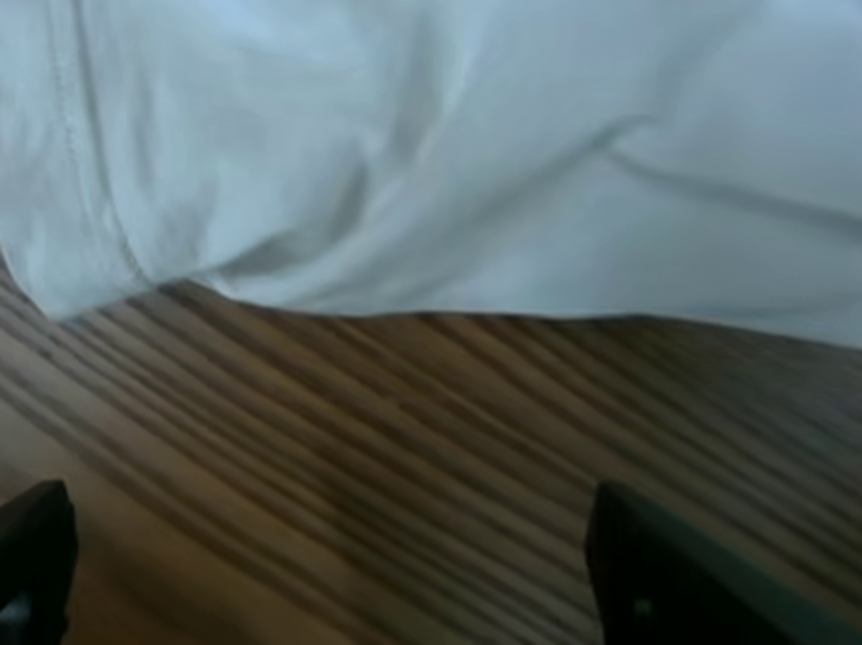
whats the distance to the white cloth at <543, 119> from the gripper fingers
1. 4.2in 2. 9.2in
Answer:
1.
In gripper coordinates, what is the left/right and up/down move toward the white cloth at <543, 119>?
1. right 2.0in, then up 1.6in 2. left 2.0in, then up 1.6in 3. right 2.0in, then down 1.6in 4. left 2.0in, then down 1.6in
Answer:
1.
